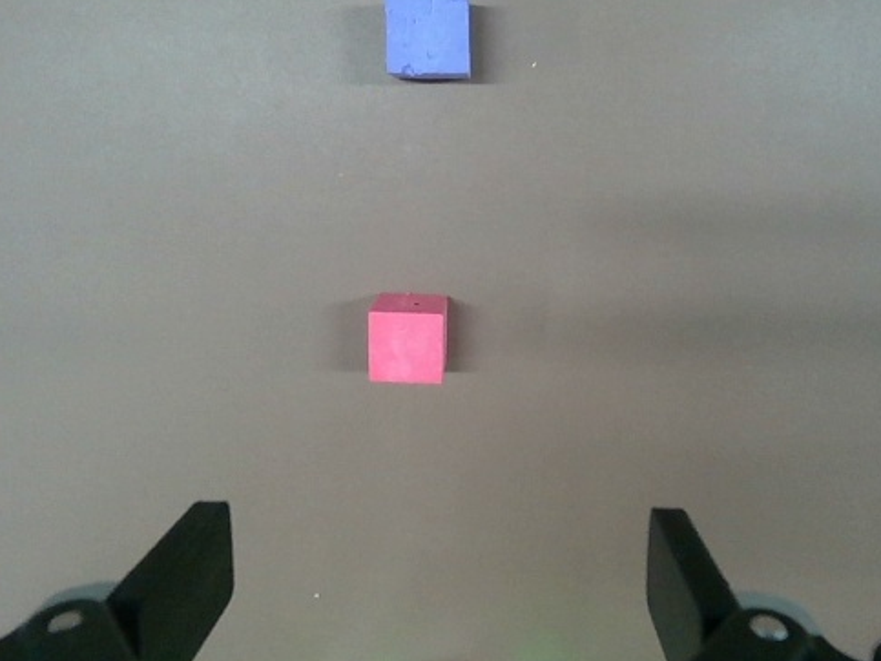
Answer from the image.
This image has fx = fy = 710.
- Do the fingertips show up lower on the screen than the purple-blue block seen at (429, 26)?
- Yep
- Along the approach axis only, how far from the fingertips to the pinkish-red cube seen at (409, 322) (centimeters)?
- 39.7 centimeters
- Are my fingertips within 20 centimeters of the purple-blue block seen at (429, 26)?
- Nope
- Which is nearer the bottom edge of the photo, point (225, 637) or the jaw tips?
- Point (225, 637)
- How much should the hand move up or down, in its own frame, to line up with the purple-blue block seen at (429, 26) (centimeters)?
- Up: 21.5 centimeters
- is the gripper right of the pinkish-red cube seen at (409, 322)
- Yep
